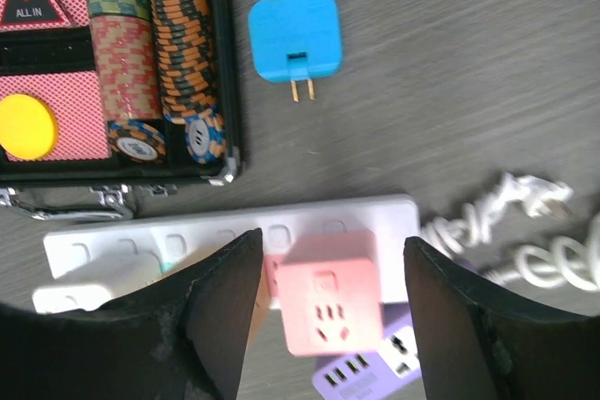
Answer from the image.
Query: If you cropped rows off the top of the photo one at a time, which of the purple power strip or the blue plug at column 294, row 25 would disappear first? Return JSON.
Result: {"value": "the blue plug"}
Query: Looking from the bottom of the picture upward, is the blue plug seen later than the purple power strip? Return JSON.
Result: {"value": "yes"}
